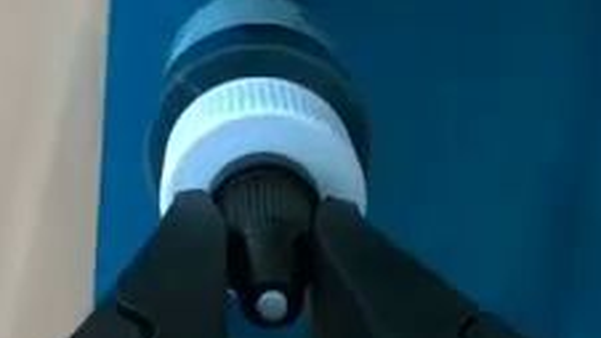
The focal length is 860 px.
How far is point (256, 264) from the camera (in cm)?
8.6
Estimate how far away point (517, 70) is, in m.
0.231
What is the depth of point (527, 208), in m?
0.238
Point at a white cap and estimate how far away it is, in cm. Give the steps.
Location: (259, 118)
Opposite edges: (168, 145), (348, 143)
Span in pixels = √((348 - 168)² + (145 - 143)²) = 180 px
Physical span ≈ 2.4 cm
Distance = focal length · physical span / span in pixels = 860 · 2.4 / 180 = 11.5 cm
